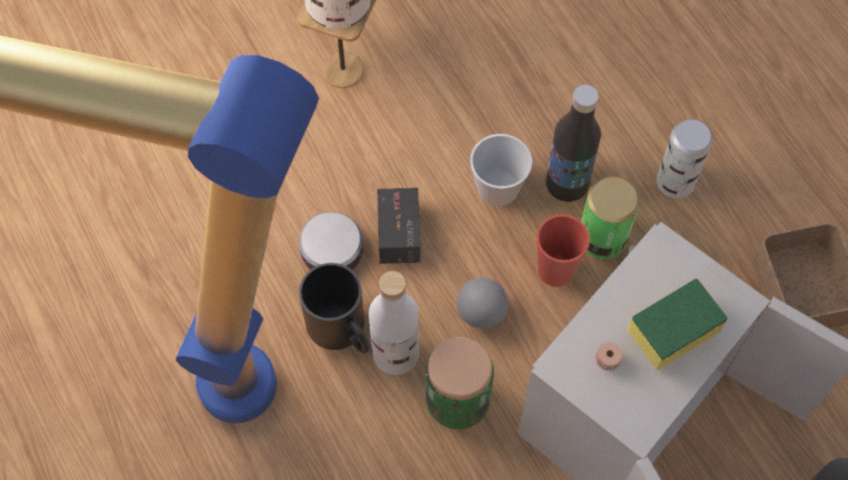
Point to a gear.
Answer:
(611,352)

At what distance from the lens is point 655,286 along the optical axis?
151.9 centimetres

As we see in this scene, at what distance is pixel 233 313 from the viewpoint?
1377mm

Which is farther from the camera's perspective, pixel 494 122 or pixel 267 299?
pixel 494 122

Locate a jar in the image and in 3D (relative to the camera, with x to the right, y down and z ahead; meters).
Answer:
(459, 383), at (0.042, 0.170, 1.583)

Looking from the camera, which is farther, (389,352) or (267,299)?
(267,299)

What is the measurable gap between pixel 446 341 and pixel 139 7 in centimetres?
73.5

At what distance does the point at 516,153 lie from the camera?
180.1 centimetres

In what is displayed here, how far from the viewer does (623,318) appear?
59.14 inches

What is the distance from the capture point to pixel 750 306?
1.51 meters

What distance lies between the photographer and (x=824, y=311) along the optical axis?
1757mm

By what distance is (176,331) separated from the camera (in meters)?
1.75

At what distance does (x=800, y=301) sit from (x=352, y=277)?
59.4 cm

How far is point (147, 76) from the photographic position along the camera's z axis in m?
1.04

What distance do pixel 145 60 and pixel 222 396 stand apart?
542mm

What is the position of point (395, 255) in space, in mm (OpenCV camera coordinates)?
(-38, 20, 1765)

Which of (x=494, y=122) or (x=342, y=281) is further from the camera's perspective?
(x=494, y=122)

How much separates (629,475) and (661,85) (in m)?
0.65

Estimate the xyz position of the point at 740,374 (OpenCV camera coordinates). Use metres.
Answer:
(0.402, 0.171, 1.694)
